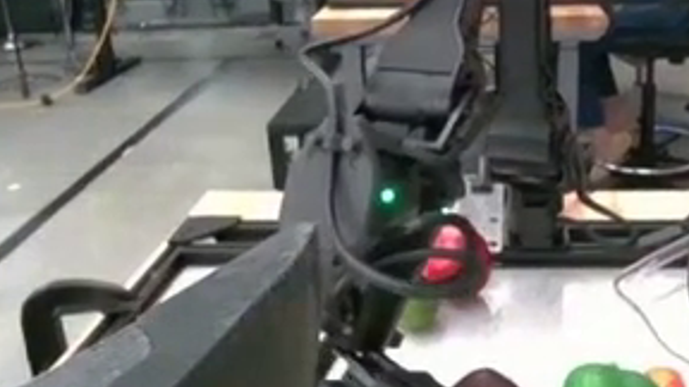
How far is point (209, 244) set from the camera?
832 millimetres

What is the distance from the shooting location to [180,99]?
4.063 m

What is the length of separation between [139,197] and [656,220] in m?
2.438

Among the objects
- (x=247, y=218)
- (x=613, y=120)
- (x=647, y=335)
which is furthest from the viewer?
(x=613, y=120)

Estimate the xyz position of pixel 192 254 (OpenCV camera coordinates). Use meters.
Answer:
(-0.151, 0.060, 0.819)

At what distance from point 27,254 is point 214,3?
2.552 metres

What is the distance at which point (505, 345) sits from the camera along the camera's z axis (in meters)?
0.655

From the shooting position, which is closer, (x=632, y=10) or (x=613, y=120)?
(x=632, y=10)

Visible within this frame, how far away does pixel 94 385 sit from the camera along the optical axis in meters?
0.067

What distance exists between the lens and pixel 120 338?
0.076m

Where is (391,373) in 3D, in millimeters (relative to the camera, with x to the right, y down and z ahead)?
(30, 110, 487)

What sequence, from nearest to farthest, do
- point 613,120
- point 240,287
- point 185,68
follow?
point 240,287
point 613,120
point 185,68

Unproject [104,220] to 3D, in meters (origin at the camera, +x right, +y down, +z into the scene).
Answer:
(-0.820, 0.088, 2.809)

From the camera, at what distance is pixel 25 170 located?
3.300 metres

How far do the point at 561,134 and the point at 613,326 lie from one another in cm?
17.9

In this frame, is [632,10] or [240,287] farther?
[632,10]

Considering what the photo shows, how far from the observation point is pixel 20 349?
2136 millimetres

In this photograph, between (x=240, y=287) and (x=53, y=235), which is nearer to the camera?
(x=240, y=287)

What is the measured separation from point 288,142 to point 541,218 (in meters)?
1.559

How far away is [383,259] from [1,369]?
6.108 feet

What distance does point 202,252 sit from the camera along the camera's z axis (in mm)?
820

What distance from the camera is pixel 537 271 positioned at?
0.755 metres

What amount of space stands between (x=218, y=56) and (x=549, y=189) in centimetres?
427.7
